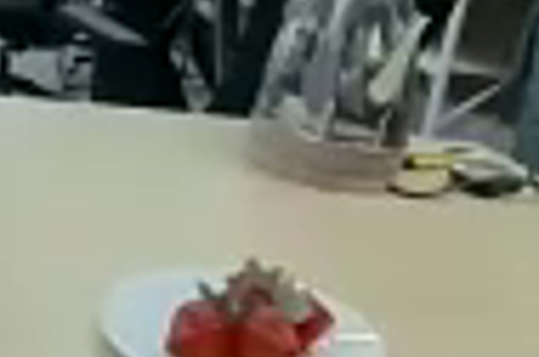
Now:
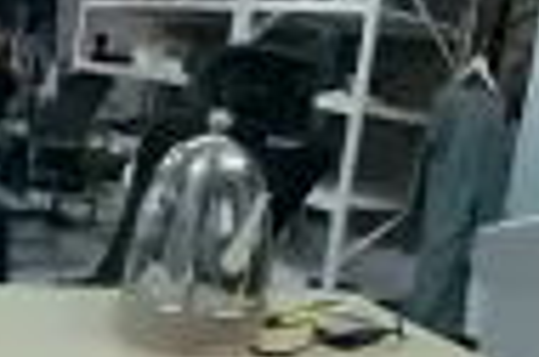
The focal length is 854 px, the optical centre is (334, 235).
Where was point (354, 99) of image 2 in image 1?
out of view
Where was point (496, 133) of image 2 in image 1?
out of view
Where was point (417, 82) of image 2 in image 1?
out of view
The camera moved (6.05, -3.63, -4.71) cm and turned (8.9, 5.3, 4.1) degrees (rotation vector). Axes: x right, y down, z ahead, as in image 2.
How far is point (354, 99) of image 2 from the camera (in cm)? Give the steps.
Same point in image 1: out of view, so can't triangulate
Depth by eye ≈ 349.9 cm
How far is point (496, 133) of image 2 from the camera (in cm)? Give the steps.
Same point in image 1: out of view, so can't triangulate
Depth by eye ≈ 308.9 cm
